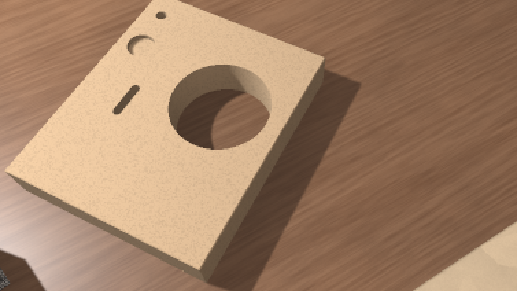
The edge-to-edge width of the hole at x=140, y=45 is 1.6cm.
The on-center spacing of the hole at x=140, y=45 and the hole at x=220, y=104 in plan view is 6.1cm.
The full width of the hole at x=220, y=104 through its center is 5.4cm.
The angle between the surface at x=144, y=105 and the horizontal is 0 degrees.
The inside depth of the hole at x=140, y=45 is 0.3cm.
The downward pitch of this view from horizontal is 59 degrees.
